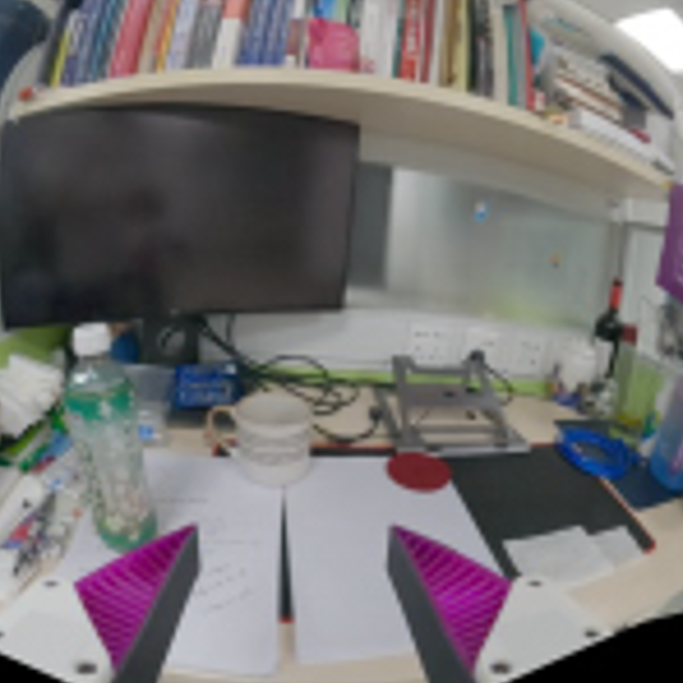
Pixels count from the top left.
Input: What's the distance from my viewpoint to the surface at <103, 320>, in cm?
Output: 52.7 centimetres
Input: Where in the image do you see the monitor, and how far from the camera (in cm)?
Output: <177, 205>, 52.0 centimetres
